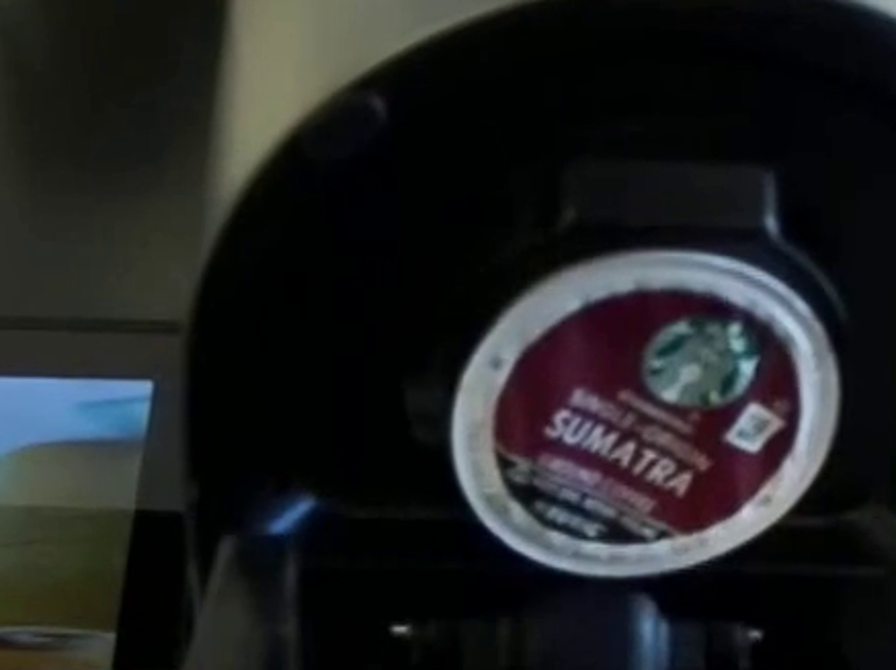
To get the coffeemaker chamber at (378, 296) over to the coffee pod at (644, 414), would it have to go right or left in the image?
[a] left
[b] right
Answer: b
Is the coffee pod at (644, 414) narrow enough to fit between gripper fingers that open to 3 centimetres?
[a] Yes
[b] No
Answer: b
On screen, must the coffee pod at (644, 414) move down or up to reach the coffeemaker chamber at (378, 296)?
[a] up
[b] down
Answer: a
